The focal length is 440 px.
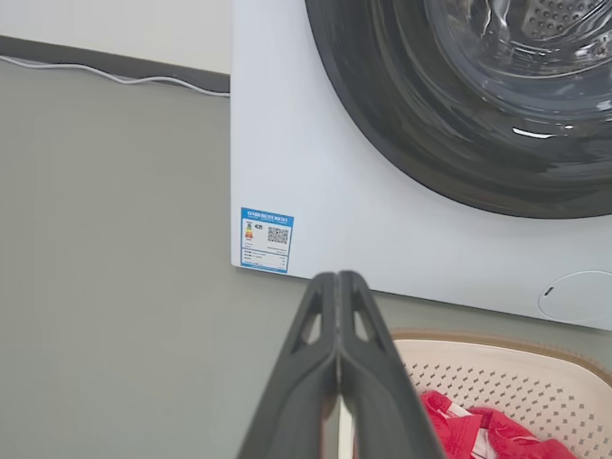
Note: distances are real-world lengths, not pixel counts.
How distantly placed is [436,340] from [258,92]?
0.30m

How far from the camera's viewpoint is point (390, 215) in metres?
0.52

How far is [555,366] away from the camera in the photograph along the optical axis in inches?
16.67

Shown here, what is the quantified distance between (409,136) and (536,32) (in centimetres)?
15.1

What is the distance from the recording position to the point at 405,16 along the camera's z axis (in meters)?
0.37

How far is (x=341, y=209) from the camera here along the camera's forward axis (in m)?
0.52

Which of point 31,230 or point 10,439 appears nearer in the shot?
point 10,439

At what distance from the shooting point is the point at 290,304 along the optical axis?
59.9 cm

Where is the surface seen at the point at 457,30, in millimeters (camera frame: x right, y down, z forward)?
(134, -177, 388)

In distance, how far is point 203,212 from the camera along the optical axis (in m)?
0.71

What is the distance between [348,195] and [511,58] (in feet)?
0.71

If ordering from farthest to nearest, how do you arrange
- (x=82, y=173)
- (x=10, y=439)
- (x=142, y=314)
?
1. (x=82, y=173)
2. (x=142, y=314)
3. (x=10, y=439)

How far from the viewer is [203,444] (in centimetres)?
44.0

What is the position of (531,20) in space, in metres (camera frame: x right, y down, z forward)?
(0.207, -0.193, 0.396)

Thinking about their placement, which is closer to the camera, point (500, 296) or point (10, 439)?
point (10, 439)

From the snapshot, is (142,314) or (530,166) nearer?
(530,166)

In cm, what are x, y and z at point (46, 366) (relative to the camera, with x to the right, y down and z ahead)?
(-27.1, 14.4, 47.4)

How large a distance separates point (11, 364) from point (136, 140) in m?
0.47

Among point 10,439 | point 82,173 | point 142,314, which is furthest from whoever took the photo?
point 82,173

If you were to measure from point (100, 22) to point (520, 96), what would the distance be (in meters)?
0.77

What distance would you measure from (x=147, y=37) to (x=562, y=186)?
770 mm

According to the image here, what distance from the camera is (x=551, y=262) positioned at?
0.52 m

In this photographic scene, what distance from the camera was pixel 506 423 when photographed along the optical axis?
1.521ft
